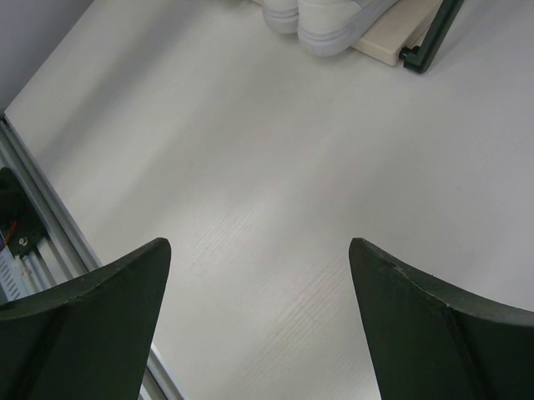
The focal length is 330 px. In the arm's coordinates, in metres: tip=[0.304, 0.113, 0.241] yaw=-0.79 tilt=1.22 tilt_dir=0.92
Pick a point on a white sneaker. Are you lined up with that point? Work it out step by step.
White sneaker: pixel (332, 25)
Spot straight below the gripper: (331, 284)
Gap right in the picture ~ 0.028 m
Gap up in the picture ~ 0.273 m
Picture right, in the arm's axes = (cos(yaw), sin(yaw)) = (cos(-0.79), sin(-0.79)) = (0.704, -0.710)
Picture up, in the arm's axes = (-sin(yaw), cos(yaw)) = (0.710, 0.704)
Move = gap right * picture right + gap up * picture up = 0.028 * (0.704, -0.710) + 0.273 * (0.710, 0.704) = (0.214, 0.172) m
Target = tip + move = (0.304, 0.113) + (0.214, 0.172) = (0.518, 0.285) m
Distance to move = sqrt(0.214**2 + 0.172**2) = 0.275 m
Lined up (within 0.02 m)? 0.275 >= 0.02, so no
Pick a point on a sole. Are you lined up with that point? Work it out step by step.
Sole: pixel (323, 45)
Spot straight below the gripper: (331, 284)
Gap right in the picture ~ 0.014 m (measured in the arm's xy plane; from this camera angle, the point appears left of the landing spot)
Gap up in the picture ~ 0.268 m
Picture right, in the arm's axes = (cos(yaw), sin(yaw)) = (cos(-0.79), sin(-0.79)) = (0.704, -0.710)
Picture up, in the arm's axes = (-sin(yaw), cos(yaw)) = (0.710, 0.704)
Move = gap right * picture right + gap up * picture up = 0.014 * (0.704, -0.710) + 0.268 * (0.710, 0.704) = (0.200, 0.179) m
Target = tip + move = (0.304, 0.113) + (0.200, 0.179) = (0.504, 0.292) m
Distance to move = sqrt(0.200**2 + 0.179**2) = 0.268 m
Lined up (within 0.02 m)? 0.268 >= 0.02, so no
